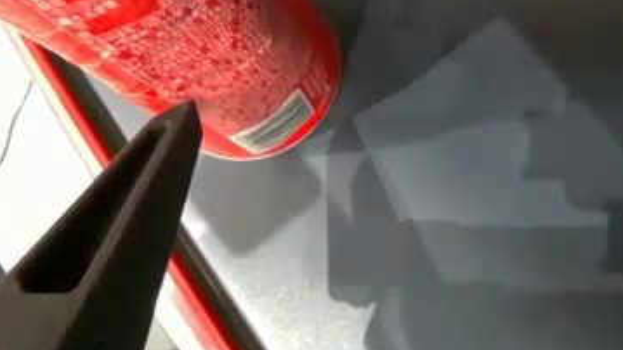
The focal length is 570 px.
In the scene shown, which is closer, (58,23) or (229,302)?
(58,23)

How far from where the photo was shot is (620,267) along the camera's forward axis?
0.188 meters

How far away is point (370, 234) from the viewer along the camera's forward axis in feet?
0.677

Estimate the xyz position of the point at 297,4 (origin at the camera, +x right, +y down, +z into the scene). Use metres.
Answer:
(-0.004, -0.050, 0.165)

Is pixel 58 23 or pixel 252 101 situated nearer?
pixel 58 23

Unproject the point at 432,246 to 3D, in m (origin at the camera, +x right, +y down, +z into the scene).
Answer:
(0.044, 0.026, 0.202)

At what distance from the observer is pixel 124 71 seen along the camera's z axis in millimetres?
130

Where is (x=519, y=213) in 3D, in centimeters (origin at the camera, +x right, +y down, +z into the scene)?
(7.5, 1.4, 19.8)

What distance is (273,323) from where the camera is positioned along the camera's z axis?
208mm

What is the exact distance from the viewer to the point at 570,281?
19.1cm

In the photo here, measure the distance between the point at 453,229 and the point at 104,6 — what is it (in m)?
0.140

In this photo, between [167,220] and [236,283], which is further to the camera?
[236,283]

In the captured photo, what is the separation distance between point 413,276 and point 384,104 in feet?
0.212

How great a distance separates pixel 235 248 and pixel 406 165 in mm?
70

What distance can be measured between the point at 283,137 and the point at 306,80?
25 millimetres

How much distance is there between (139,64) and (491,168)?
0.130 m

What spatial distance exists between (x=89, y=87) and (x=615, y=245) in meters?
0.206

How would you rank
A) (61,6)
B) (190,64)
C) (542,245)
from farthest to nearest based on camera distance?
1. (542,245)
2. (190,64)
3. (61,6)

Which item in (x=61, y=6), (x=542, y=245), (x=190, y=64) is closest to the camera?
(x=61, y=6)

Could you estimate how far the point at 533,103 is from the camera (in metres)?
0.203

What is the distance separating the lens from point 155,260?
0.340ft

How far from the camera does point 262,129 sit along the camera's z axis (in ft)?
0.595

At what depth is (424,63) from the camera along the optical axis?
0.213 meters
